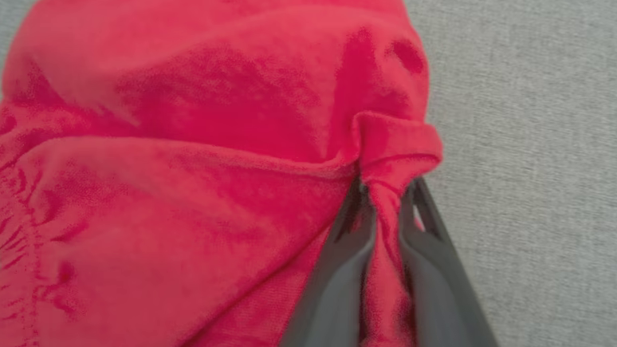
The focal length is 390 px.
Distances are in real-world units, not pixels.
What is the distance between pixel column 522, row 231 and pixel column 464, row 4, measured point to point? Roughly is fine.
Around 12 centimetres
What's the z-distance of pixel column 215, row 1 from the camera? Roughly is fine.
Around 10 centimetres
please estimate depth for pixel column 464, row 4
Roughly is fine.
Around 19 centimetres
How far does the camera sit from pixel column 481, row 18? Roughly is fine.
Around 19 centimetres
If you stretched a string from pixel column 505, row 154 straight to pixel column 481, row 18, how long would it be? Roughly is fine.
Around 7 centimetres
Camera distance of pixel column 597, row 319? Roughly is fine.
Around 16 centimetres
